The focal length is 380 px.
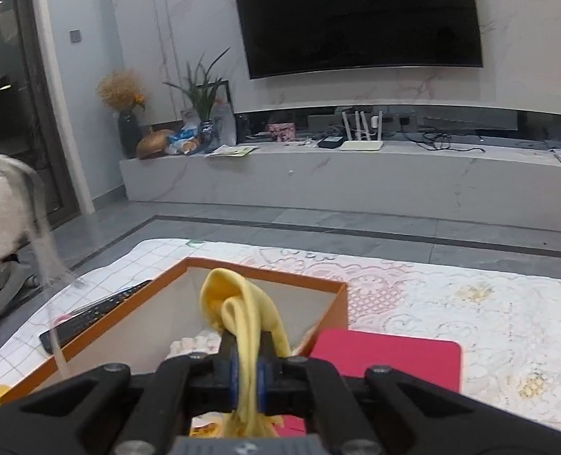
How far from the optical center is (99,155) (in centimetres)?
241.4

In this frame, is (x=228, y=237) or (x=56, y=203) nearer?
(x=228, y=237)

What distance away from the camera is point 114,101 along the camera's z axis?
221.2 centimetres

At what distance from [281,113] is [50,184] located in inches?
62.42

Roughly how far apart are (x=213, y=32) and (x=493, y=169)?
163.4 centimetres

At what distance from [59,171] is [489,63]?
101.50 inches

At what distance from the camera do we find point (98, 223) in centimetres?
219.3

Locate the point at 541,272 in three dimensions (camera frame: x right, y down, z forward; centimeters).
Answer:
(94.5, 14.5, 114.3)

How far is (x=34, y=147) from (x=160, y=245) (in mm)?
1985

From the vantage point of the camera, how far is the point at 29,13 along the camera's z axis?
1.763 metres

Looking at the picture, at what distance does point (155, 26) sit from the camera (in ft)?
6.923

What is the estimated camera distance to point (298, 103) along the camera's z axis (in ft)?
6.471

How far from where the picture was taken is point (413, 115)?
1743 mm

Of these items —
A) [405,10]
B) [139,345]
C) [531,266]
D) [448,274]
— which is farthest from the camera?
[405,10]

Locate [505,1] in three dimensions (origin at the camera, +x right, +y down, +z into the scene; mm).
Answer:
(1022, -1016, 1273)

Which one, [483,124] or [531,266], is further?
[483,124]

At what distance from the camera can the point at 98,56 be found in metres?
2.238

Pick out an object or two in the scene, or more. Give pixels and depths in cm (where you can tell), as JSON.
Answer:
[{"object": "black keyboard", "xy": [95, 315]}, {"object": "yellow cloth", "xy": [242, 313]}, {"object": "open orange box", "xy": [327, 313]}, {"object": "patterned tablecloth", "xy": [511, 323], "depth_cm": 41.8}, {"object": "pink mat", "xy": [389, 357]}]
